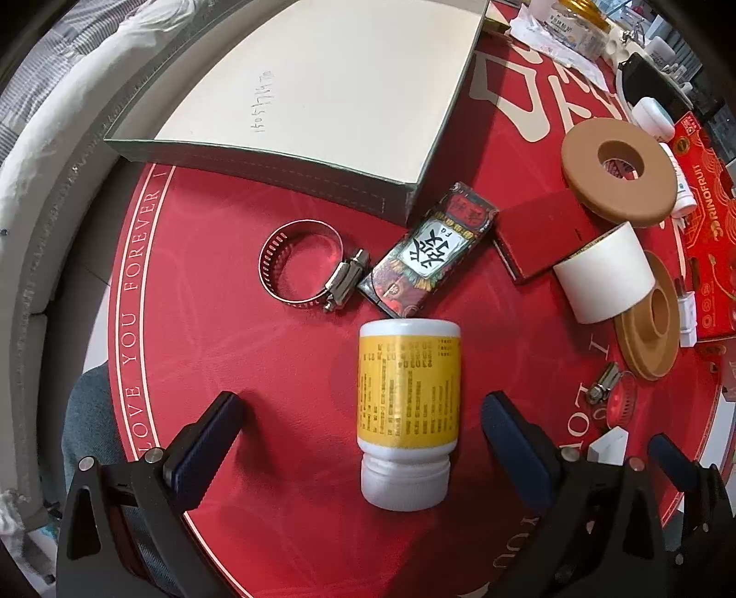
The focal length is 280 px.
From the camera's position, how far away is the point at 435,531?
10.2 cm

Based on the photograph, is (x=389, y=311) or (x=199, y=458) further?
(x=389, y=311)

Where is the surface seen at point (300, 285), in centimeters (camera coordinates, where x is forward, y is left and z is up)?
(12.0, 2.6, 1.3)

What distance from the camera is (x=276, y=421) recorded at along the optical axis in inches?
4.37

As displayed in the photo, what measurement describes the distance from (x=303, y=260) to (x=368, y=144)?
67 millimetres

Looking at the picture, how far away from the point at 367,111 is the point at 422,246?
0.088 metres

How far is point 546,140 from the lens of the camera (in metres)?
0.136

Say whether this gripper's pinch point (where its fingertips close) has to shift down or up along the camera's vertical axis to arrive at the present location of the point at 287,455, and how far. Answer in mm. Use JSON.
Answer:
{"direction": "down", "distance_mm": 26}

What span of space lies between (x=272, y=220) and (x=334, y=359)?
0.071m

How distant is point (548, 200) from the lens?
116 millimetres

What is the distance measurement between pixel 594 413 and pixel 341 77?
245mm

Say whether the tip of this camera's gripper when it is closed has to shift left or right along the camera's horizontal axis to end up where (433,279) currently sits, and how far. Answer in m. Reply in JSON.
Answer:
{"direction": "right", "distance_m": 0.028}

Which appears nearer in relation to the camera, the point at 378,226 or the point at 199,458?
the point at 199,458

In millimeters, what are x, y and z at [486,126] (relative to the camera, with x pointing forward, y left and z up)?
(135, -79, 118)

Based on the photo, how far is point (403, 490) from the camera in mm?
76

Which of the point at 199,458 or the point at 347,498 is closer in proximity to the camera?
the point at 199,458

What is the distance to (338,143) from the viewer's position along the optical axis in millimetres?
123

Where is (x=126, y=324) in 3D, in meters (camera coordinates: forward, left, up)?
(0.117, 0.130, -0.005)

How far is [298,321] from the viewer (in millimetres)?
117

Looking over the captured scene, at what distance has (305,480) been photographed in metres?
0.107

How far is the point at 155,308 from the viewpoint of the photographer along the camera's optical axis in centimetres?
11.9

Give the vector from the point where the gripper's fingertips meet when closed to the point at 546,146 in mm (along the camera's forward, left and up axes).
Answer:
(4, -125, 148)

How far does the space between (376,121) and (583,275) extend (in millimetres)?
124

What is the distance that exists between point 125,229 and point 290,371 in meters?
0.143

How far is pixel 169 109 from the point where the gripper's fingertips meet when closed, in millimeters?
240
